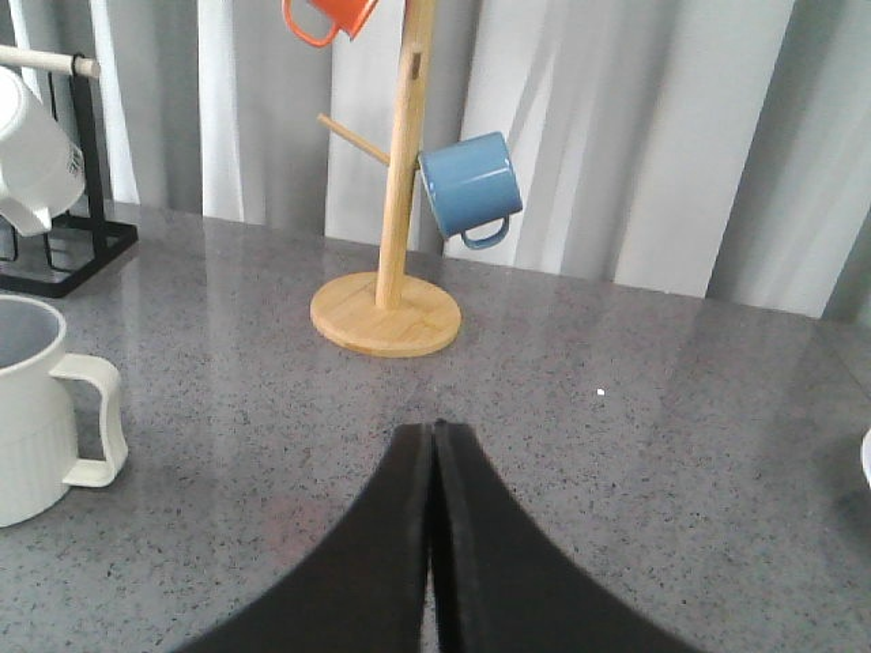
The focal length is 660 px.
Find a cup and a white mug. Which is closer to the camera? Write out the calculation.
Cup: pixel (470, 180), depth ~ 50.1 cm
White mug: pixel (41, 463), depth ~ 34.5 cm
Depths: 34.5 < 50.1
Closer: white mug
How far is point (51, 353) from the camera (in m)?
0.327
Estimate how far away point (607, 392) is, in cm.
52.5
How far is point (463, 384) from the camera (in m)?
0.511
